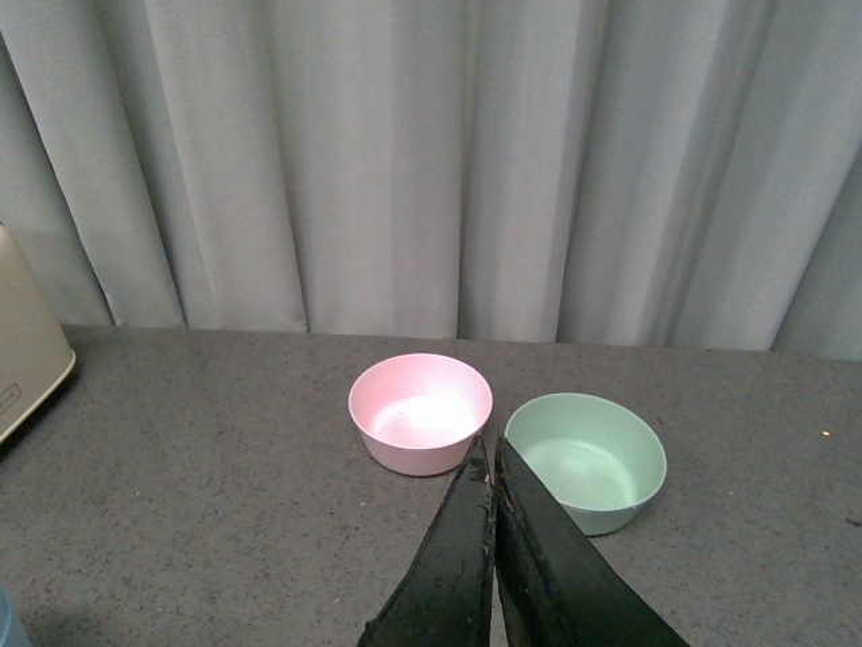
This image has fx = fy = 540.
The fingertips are 10.4 inches off the table.
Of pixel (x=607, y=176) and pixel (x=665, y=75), pixel (x=607, y=176) is lower.
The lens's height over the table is 13.3 inches.
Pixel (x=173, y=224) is 5.0 inches above the table.
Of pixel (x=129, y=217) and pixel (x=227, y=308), pixel (x=129, y=217) is higher.
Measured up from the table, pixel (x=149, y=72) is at 10.8 inches.
